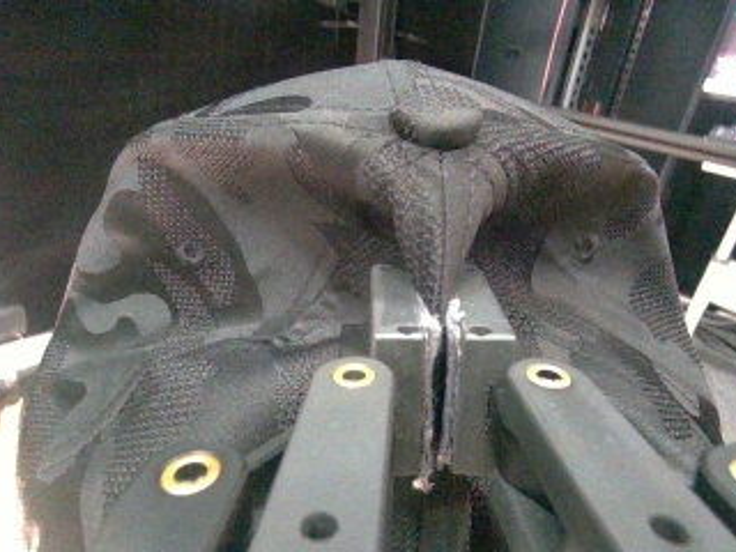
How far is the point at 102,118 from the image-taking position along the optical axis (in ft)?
3.674

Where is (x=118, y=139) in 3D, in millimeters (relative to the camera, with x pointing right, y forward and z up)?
(-581, 1164, 319)

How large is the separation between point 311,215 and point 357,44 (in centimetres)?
160.4

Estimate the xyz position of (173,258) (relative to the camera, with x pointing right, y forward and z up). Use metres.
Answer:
(-0.043, 0.112, 0.004)

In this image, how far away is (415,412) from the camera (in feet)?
0.269

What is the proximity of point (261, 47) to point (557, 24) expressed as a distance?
862mm

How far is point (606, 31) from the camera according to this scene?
153.3 centimetres

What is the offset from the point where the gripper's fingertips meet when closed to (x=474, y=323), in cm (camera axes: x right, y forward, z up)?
(0.8, -2.9, -0.1)

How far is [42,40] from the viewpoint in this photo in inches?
38.54

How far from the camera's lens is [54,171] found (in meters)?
1.089

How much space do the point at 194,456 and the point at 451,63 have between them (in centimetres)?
163.8

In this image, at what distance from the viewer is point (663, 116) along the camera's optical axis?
151.2cm

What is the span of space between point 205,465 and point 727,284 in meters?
1.825

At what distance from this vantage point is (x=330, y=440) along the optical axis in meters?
0.061

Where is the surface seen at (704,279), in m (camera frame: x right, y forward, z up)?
(1.041, 1.525, -0.011)

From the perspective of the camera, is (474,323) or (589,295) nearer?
(474,323)

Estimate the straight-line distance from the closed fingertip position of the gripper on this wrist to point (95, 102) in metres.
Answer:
1.220

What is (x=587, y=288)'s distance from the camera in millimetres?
123

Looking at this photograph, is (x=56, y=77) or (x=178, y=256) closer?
(x=178, y=256)

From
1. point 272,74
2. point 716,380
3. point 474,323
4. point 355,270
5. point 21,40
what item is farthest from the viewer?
point 716,380

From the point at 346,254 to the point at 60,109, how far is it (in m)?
1.193

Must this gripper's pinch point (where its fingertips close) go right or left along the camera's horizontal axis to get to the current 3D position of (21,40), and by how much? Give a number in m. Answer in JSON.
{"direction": "left", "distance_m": 0.672}

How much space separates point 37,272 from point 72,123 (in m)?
0.350

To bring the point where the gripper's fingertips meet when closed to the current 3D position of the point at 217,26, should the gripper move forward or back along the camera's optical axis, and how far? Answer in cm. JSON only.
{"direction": "forward", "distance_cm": 111.2}

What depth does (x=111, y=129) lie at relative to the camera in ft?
3.754

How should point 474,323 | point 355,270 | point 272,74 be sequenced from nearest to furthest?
point 474,323, point 355,270, point 272,74

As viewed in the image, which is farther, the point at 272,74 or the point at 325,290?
the point at 272,74
